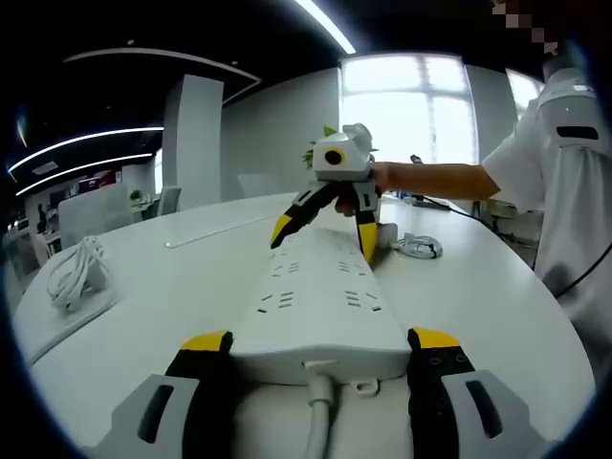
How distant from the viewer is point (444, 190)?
0.321 m

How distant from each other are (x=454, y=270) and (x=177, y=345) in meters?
0.279

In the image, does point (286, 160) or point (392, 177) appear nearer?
point (392, 177)

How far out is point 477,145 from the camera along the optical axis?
5.335 feet

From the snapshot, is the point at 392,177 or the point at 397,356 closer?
the point at 397,356

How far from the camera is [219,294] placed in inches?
6.32

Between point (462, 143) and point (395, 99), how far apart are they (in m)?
0.978

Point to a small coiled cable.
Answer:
(419, 247)

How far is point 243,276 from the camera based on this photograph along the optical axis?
19.5cm

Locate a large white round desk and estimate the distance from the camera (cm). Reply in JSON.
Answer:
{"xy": [172, 287], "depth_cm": 16.3}

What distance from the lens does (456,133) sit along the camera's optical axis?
172.0 cm

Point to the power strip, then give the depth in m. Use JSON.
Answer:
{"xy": [320, 296], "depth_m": 0.106}

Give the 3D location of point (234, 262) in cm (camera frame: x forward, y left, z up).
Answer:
(22.8, 9.6, -2.8)

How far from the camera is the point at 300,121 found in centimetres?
250.3

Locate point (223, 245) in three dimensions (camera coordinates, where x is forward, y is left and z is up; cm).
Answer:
(28.9, 14.1, -1.0)

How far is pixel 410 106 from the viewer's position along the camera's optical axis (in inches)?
73.94

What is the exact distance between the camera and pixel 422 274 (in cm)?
19.7

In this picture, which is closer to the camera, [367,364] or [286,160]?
[367,364]

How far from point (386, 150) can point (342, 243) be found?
2443 millimetres

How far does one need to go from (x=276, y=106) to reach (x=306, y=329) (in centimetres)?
328.5
